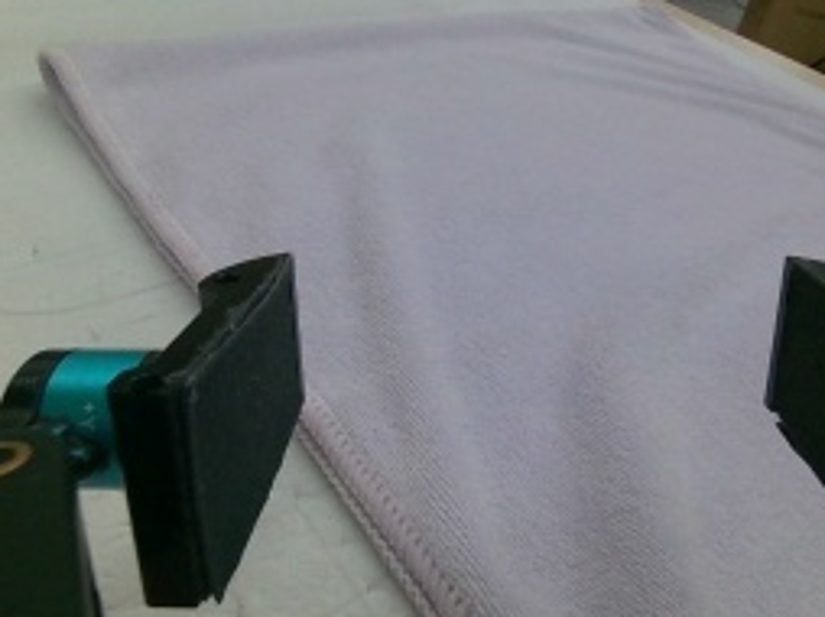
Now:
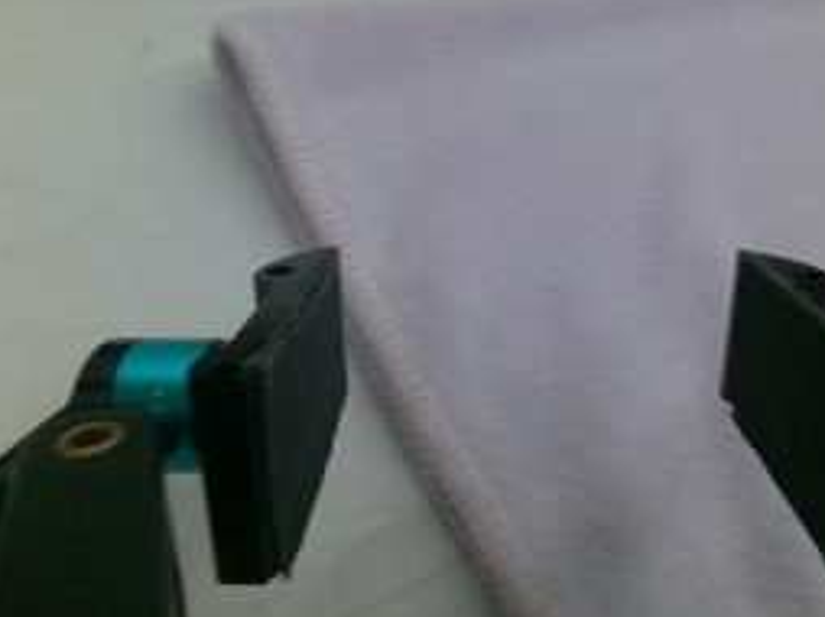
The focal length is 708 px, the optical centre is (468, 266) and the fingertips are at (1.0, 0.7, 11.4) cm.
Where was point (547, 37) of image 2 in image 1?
[279, 58]
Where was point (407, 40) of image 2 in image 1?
[175, 59]
